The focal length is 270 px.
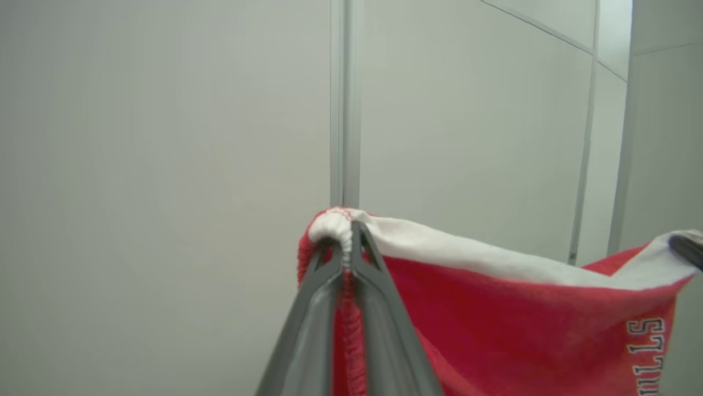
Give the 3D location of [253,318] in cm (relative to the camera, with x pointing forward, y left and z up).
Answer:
(53.0, 19.4, -20.9)

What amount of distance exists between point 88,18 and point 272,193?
356mm

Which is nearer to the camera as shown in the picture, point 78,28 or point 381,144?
point 78,28

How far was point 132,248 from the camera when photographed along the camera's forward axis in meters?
0.409

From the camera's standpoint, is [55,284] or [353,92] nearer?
[55,284]

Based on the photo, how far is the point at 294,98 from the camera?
508 mm

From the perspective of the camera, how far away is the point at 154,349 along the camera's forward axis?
1.453ft

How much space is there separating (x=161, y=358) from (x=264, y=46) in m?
0.570

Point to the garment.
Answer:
[494,319]

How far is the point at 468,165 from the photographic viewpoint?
2.310 feet

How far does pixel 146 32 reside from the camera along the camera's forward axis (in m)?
0.377

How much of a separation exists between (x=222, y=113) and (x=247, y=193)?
14.1 centimetres

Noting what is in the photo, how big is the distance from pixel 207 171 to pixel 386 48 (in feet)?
1.390

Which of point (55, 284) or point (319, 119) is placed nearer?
point (55, 284)

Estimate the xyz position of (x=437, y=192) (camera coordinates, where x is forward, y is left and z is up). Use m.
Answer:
(0.666, -0.211, 0.047)

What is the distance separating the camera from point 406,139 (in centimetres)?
60.3

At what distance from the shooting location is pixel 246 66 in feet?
1.495

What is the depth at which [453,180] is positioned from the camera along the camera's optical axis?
68.6 cm
